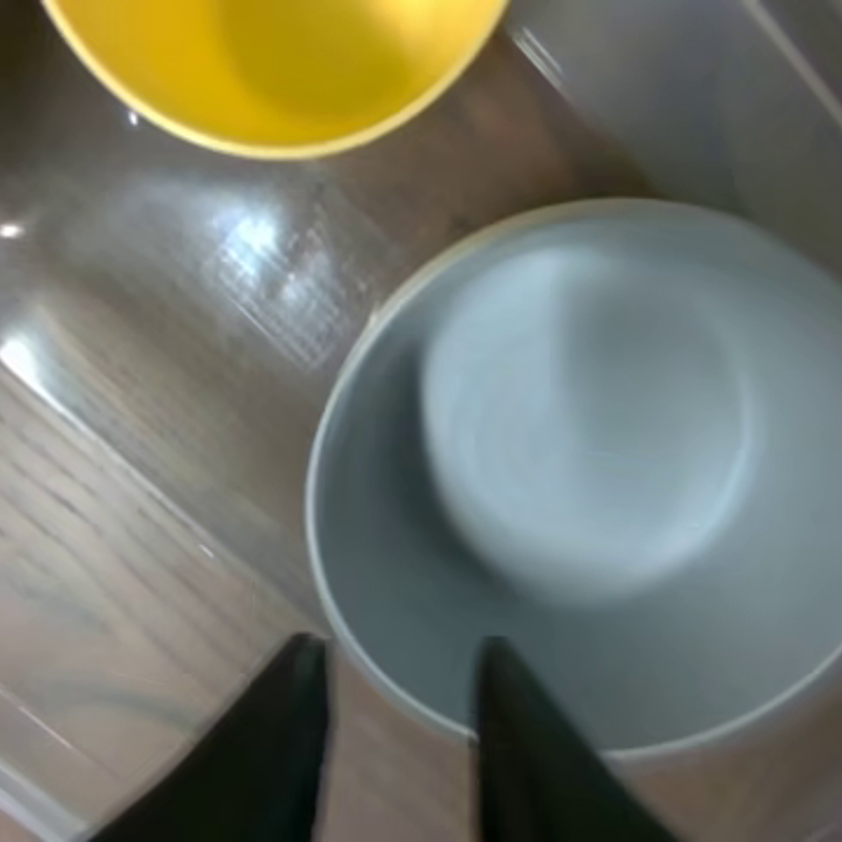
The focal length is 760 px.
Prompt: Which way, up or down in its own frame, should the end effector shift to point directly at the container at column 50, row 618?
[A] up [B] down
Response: B

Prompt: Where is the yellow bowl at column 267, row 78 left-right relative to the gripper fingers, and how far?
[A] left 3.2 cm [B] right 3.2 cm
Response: A

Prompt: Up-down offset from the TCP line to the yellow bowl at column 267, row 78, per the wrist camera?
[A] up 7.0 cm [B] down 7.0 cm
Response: A

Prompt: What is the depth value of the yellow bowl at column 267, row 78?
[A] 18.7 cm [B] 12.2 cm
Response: A

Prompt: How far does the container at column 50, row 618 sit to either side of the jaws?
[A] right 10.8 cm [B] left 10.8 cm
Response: B

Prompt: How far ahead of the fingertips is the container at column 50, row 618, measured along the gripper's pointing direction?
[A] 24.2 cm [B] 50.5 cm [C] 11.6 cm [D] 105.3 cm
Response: C

